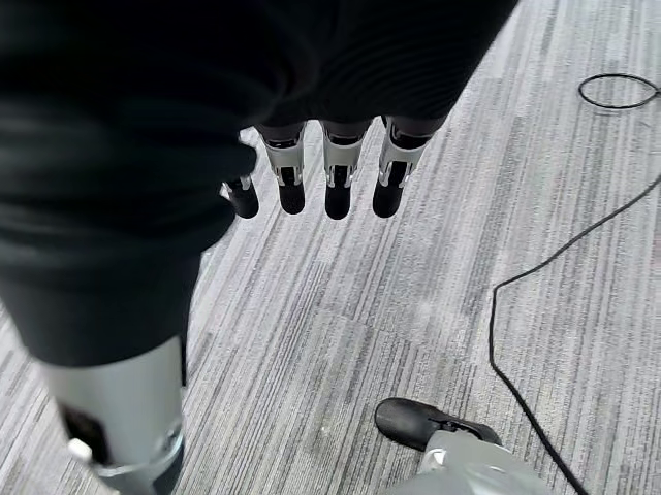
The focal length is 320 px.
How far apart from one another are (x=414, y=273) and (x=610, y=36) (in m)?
0.705

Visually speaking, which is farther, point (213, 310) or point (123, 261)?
point (213, 310)

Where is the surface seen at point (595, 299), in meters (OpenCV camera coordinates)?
(0.478, 0.061, 0.556)

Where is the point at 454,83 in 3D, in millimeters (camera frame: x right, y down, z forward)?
(38, -49, 88)

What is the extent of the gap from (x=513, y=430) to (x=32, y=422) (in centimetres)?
99.2

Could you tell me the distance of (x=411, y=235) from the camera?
63.4 cm

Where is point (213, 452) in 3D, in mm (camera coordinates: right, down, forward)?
(-189, 353, 612)

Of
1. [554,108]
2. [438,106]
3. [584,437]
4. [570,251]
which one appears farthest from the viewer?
[554,108]

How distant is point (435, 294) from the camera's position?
59.9cm

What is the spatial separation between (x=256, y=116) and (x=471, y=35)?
48mm

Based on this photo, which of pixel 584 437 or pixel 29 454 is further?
pixel 29 454

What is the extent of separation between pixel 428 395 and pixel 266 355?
29.8 centimetres

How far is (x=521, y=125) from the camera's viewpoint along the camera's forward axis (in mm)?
684

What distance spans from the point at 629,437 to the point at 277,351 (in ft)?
1.864

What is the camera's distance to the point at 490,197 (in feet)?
2.107

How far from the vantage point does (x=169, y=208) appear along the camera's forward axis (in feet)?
0.156

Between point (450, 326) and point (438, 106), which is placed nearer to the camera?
point (438, 106)

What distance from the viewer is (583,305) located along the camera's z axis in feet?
1.823

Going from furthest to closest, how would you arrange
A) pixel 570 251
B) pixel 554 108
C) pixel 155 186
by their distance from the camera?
1. pixel 554 108
2. pixel 570 251
3. pixel 155 186

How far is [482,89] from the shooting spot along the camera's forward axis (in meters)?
0.723

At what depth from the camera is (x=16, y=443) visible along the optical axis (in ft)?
2.428

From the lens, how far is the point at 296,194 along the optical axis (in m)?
0.196
